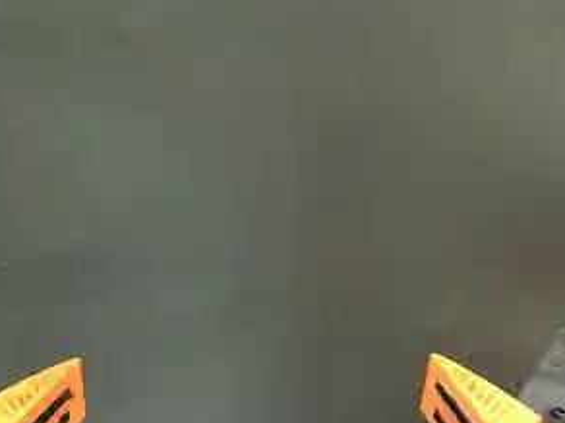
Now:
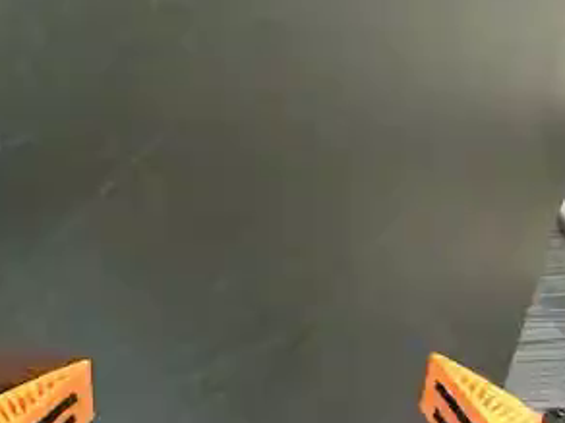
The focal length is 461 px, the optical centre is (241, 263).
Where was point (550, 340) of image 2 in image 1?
hidden
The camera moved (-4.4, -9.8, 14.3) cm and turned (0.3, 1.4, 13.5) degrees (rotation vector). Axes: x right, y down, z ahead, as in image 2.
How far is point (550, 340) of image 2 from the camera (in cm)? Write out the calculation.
Same point in image 1: hidden, so can't triangulate
Estimated depth ~ 124.3 cm
